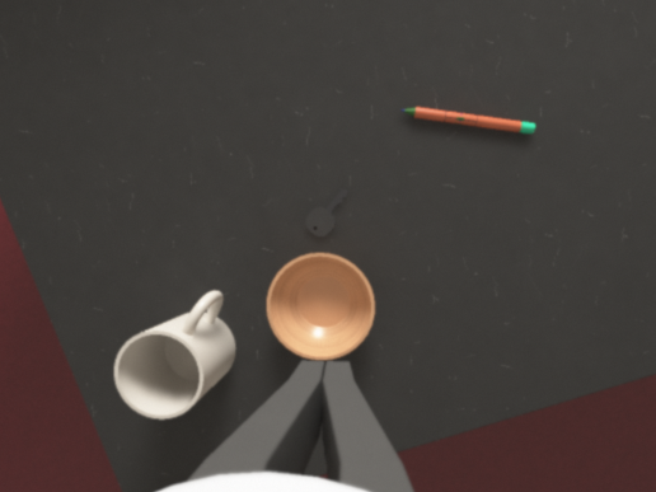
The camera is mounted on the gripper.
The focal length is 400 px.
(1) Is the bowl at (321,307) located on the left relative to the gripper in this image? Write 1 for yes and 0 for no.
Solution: 1
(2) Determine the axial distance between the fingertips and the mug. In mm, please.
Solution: Approx. 230 millimeters.
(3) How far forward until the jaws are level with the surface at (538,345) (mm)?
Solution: Estimated 223 millimeters.
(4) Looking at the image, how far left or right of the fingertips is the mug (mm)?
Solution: 175 millimeters to the left.
